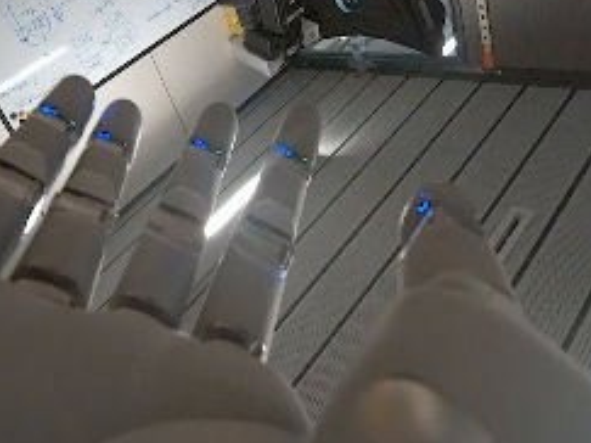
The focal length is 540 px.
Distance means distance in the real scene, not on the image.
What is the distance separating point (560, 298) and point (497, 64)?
1.238m

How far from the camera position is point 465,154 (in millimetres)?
2298

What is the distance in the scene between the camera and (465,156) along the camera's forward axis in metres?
2.287

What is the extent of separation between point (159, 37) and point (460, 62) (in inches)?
57.14

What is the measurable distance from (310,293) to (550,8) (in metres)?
1.462

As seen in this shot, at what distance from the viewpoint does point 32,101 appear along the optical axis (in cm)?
205.9

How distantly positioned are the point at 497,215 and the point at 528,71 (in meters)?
0.831

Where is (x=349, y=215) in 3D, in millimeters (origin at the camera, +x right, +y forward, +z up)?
(206, 2240, 30)

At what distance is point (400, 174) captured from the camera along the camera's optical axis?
7.636 feet

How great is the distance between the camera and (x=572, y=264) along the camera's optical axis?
5.863 feet

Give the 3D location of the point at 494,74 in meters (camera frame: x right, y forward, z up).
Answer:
(0.918, 2.607, 0.647)

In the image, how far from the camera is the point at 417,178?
227.2 cm

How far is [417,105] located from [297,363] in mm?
1400

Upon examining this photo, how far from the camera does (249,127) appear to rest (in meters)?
2.938

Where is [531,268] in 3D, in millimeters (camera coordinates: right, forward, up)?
(732, 1814, -131)

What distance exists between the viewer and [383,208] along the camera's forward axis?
2.215 meters

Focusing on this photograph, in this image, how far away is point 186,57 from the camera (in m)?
2.739
